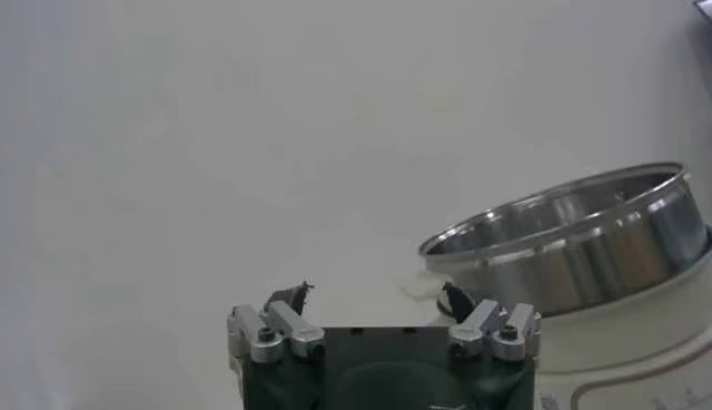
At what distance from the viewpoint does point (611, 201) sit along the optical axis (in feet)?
1.536

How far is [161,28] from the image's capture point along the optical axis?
25.64 inches

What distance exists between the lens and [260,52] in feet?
2.248

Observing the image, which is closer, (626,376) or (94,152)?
(626,376)

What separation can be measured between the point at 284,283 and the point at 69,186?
415 mm

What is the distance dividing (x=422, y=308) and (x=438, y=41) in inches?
21.33

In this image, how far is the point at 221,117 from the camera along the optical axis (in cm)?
67.6

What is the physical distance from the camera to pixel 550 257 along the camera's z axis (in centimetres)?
29.4

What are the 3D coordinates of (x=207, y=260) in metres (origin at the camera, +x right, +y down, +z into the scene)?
(-0.279, 0.099, 0.677)

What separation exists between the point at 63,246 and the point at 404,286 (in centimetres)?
62.1

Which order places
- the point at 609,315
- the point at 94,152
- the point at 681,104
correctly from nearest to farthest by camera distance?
1. the point at 609,315
2. the point at 94,152
3. the point at 681,104

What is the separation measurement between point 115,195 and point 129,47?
26.4 centimetres

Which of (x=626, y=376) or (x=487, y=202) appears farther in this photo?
(x=487, y=202)

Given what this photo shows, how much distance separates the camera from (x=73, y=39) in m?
0.626

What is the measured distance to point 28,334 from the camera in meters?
0.630

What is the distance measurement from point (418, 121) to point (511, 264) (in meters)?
0.487

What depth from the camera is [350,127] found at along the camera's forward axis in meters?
0.717

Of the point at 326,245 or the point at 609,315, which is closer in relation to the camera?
the point at 609,315

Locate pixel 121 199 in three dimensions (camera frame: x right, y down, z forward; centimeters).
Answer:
(-42.6, -1.2, 65.6)

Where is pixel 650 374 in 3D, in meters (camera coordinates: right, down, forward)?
(0.242, 0.139, 0.299)

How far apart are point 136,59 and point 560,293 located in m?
0.739

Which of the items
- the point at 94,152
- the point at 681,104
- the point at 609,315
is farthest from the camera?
the point at 681,104

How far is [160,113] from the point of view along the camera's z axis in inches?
25.91
